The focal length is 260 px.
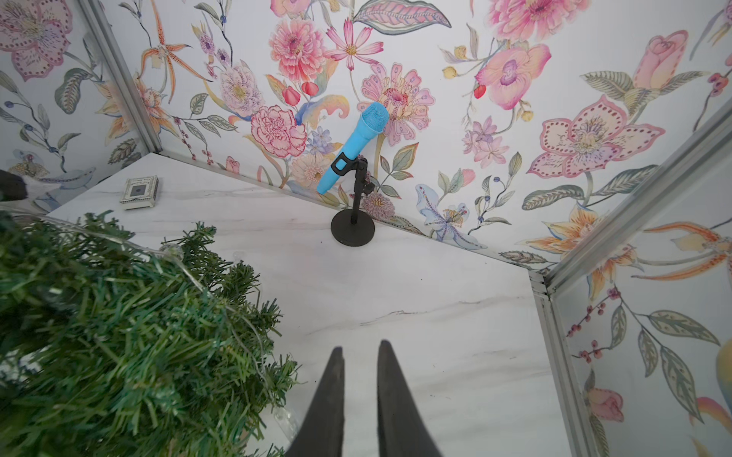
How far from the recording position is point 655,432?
1.219 feet

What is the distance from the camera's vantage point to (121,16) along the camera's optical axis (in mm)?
583

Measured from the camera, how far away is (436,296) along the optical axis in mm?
552

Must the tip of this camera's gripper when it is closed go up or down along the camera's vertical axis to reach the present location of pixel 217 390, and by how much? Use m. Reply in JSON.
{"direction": "down", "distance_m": 0.061}

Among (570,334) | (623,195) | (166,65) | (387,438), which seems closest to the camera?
(387,438)

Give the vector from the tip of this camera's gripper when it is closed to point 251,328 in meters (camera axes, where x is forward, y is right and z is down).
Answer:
(0.087, -0.076, 0.022)

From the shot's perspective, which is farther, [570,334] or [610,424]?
[570,334]

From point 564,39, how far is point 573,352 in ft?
1.86

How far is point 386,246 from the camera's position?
62.9 cm

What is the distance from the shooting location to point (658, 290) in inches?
16.55

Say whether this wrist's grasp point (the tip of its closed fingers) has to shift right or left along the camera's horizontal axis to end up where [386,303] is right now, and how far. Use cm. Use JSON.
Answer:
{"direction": "right", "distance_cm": 5.9}

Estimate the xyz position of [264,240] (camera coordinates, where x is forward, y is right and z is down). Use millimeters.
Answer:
(598, -219, 46)

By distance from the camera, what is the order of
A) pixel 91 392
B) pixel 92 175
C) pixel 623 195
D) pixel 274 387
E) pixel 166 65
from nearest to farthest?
1. pixel 91 392
2. pixel 274 387
3. pixel 623 195
4. pixel 166 65
5. pixel 92 175

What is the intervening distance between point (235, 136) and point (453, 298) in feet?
2.19

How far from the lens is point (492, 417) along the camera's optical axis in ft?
1.35

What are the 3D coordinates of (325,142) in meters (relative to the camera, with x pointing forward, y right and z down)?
(0.610, -0.078, -0.172)

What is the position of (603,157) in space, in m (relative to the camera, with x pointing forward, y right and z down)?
(0.459, 0.444, -0.103)

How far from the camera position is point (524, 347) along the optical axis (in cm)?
49.9

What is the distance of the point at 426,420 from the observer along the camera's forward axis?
1.313 ft

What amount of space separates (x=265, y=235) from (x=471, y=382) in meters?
0.51

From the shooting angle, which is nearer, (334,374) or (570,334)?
(334,374)

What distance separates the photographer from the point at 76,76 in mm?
600

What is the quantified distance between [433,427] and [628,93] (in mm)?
572

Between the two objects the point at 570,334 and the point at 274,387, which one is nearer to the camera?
the point at 274,387

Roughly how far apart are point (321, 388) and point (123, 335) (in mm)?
143

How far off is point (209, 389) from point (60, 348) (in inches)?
3.20

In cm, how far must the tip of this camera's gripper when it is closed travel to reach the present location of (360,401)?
38.3
